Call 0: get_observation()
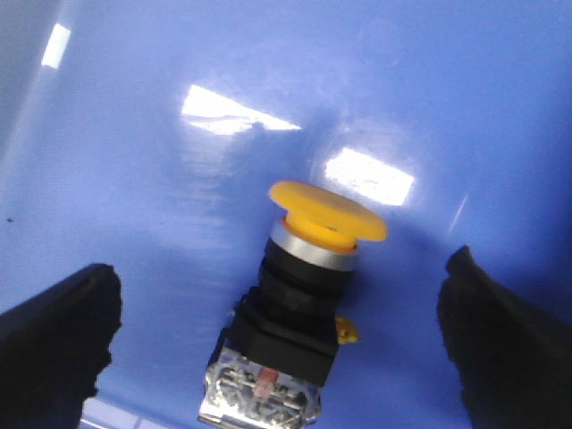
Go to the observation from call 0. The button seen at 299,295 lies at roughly 13 centimetres from the camera.
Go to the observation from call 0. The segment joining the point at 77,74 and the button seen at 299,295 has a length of 11 centimetres.
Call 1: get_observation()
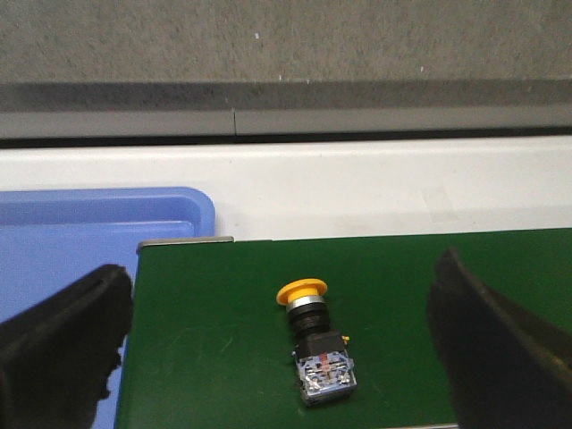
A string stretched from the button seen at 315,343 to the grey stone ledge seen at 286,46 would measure 35 centimetres.
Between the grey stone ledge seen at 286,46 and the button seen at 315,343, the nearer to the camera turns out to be the button.
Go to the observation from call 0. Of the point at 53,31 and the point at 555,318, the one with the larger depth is the point at 53,31.
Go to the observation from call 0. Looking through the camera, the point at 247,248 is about 16 centimetres away.
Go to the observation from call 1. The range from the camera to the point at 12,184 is 47 centimetres.
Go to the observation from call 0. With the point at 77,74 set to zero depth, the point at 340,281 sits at -2 centimetres.
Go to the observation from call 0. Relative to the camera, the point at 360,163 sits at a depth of 15 centimetres.
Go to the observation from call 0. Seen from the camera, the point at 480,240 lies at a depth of 15 centimetres.
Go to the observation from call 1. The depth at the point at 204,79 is 46 centimetres.
